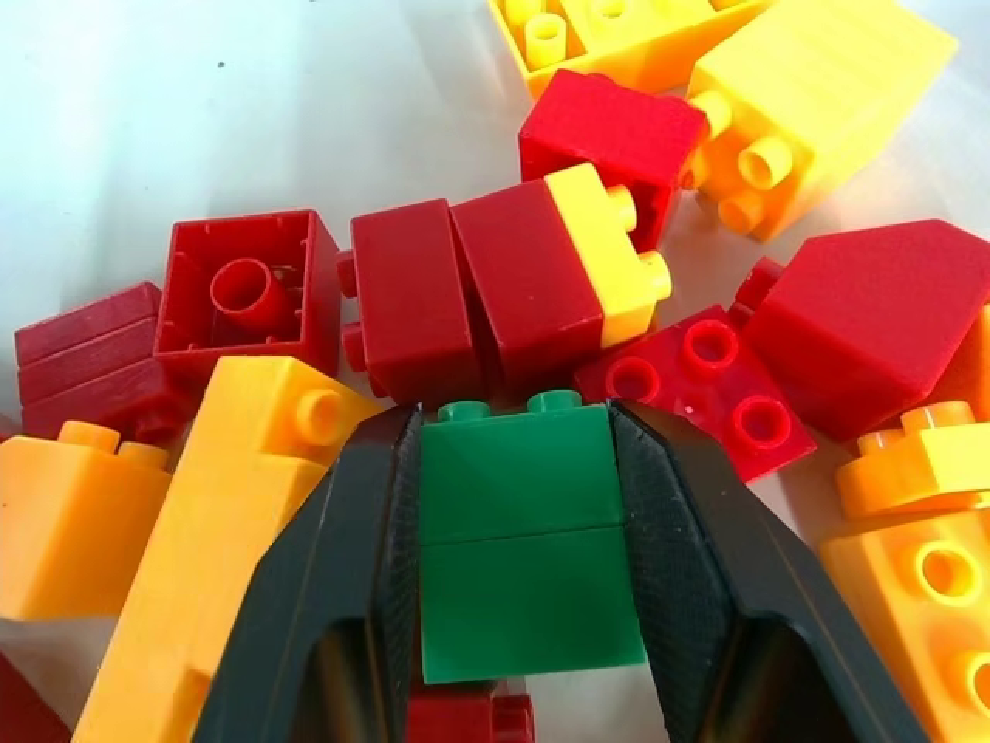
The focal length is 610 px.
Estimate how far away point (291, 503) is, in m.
0.088
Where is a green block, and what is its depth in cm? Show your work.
Pixel: (520, 604)
Opposite edges: (521, 538), (535, 672)
Apparent size = sqrt((535 - 521)**2 + (672 - 538)**2) = 135 px
Real size ~ 1.8 cm
Distance = focal length * real size / apparent size = 610 * 1.8 / 135 = 8.1 cm
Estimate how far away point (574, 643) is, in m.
0.085
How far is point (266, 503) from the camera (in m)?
0.087
